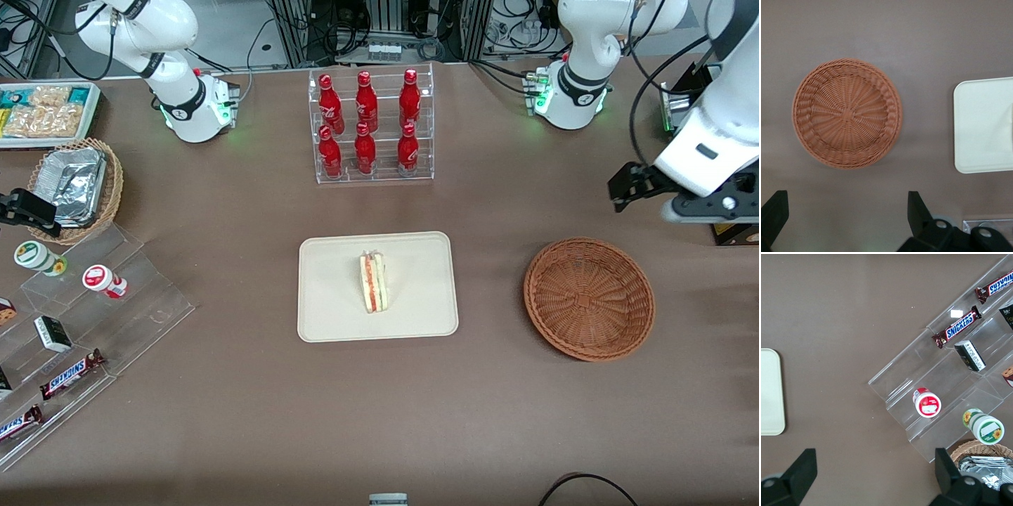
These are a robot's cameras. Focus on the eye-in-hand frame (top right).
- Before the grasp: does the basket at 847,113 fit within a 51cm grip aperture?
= Yes.
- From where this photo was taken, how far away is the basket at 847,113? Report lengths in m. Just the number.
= 0.580
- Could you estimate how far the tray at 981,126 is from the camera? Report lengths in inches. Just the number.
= 22.7
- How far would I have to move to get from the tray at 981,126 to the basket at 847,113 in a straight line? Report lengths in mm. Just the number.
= 381
